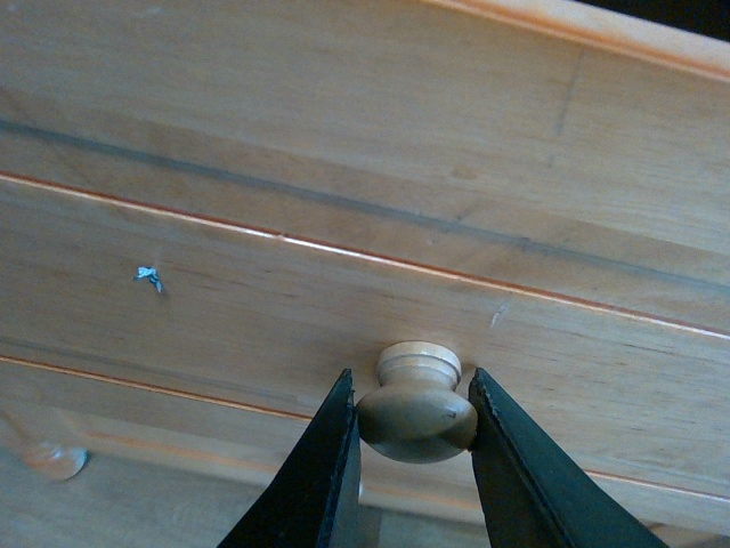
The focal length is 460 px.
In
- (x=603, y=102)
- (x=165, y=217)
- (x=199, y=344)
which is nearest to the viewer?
(x=603, y=102)

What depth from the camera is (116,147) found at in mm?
70

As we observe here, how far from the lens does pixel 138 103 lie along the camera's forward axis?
6.4 centimetres

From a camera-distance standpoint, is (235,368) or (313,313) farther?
(235,368)

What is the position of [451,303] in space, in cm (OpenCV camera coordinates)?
(1.6, 0.4, 8.6)

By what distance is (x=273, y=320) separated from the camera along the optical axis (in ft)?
0.313

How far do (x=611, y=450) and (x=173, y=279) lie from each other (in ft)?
0.388

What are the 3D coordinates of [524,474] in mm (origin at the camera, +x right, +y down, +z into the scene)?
(24, 30, 69)

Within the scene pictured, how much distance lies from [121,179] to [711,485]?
16.9cm

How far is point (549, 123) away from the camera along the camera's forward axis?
60 millimetres

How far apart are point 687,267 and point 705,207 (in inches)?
0.51

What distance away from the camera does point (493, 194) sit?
68mm

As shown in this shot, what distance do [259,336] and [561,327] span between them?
0.063m

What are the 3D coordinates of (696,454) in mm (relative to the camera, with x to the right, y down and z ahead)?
(86, 46, 117)

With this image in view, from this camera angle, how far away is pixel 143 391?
0.432 feet

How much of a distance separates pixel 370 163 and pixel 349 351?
1.87 inches

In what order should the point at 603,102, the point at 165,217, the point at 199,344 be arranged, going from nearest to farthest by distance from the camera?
the point at 603,102 → the point at 165,217 → the point at 199,344

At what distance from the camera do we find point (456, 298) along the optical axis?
0.085m

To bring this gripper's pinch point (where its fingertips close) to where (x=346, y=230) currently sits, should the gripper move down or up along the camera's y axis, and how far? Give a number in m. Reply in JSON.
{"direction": "up", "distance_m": 0.031}

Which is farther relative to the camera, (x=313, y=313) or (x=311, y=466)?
(x=313, y=313)

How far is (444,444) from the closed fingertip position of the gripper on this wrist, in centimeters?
2.0

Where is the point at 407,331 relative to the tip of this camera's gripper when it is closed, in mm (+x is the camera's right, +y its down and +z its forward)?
(1, -12, -6)

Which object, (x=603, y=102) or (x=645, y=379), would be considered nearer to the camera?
(x=603, y=102)

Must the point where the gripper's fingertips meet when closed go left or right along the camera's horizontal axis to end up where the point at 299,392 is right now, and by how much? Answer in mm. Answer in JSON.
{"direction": "left", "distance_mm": 25}

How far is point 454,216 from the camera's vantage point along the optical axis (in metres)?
0.072

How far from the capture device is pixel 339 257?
3.16 inches
